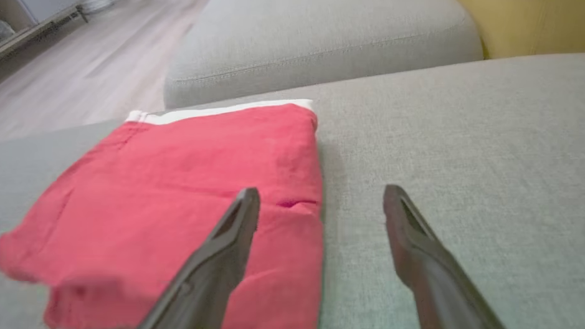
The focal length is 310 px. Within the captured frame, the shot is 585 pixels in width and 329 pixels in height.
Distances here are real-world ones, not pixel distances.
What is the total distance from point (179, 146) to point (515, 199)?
8.31 inches

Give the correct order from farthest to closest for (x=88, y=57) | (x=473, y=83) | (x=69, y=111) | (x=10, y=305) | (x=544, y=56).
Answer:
(x=88, y=57), (x=69, y=111), (x=544, y=56), (x=473, y=83), (x=10, y=305)

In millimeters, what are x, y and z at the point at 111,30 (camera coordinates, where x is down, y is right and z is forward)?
(-949, -1280, 2273)

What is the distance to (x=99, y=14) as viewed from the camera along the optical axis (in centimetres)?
281.2

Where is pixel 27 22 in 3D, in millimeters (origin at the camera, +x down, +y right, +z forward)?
(-994, -1845, 2224)

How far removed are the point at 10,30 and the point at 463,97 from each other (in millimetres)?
2978

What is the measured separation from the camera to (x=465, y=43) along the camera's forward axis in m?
0.48

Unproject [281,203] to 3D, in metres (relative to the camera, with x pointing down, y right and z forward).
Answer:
(0.021, -0.006, 0.167)

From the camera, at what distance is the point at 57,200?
7.00 inches

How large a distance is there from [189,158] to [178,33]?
1.95 m

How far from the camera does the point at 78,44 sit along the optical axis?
220.8cm

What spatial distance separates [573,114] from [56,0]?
125.08 inches

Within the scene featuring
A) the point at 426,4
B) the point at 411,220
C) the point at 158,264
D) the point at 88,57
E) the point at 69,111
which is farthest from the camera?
the point at 88,57

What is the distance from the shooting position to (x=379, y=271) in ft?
0.52

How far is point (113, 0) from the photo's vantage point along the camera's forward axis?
3116 millimetres

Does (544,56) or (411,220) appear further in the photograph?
(544,56)

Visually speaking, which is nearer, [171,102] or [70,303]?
[70,303]

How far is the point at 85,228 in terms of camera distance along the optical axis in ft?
0.49

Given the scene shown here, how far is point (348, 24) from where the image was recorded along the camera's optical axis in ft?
1.65

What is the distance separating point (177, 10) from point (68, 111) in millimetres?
1253

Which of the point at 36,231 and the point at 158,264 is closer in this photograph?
the point at 158,264

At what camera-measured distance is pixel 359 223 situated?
184 millimetres

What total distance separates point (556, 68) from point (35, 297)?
1.521 feet
